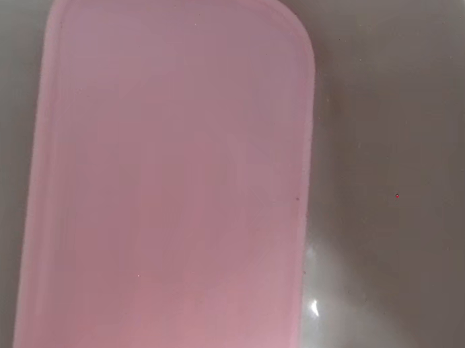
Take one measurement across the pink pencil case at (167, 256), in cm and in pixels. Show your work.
Actual size: about 8.1 cm
Edge pixels: (22, 247), (302, 265)
Size in the image = sqrt((302 - 22)^2 + (265 - 247)^2) = 281 px
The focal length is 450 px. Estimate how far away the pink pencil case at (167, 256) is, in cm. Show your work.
Distance from the camera = focal length * actual size / size in the image = 450 * 8.1 / 281 = 13.0 cm
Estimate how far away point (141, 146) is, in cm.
12.0
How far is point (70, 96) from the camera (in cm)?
11.2
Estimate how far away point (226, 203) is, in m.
0.133
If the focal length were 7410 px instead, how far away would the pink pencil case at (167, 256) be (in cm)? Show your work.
Distance from the camera = focal length * actual size / size in the image = 7410 * 8.1 / 281 = 213.6 cm
